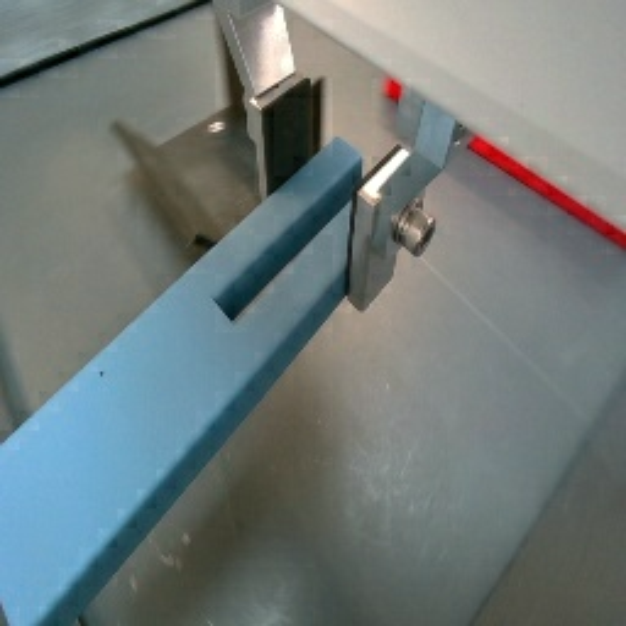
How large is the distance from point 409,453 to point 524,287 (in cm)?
12.9

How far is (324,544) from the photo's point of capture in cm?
18.7

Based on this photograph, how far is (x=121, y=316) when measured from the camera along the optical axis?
0.248 m

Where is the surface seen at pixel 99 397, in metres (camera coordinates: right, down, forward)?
(-0.061, 0.019, 0.112)

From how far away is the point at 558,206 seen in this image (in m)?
0.297

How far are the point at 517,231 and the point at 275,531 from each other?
9.31 inches

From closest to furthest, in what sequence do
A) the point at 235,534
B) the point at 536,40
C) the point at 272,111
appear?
the point at 536,40 < the point at 272,111 < the point at 235,534

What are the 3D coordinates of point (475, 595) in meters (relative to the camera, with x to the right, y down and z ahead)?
(0.079, 0.099, 0.177)

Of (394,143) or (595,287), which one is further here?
(394,143)

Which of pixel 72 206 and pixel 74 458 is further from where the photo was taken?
pixel 72 206

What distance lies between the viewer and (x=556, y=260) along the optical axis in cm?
27.2

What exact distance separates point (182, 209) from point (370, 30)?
0.628ft

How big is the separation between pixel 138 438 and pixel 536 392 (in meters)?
0.218

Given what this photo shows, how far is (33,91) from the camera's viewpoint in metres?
0.367

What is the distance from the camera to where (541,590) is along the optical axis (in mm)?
160

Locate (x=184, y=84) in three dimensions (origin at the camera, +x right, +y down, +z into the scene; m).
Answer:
(-0.119, -0.169, 0.374)

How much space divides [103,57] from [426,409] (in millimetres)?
412

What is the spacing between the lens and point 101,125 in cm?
34.2

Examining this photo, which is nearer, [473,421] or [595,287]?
[473,421]

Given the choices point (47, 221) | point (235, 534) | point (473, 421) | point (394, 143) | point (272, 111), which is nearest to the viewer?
point (272, 111)

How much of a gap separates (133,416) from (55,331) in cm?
17.2

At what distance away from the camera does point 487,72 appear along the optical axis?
0.064 metres

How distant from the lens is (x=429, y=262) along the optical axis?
270 mm
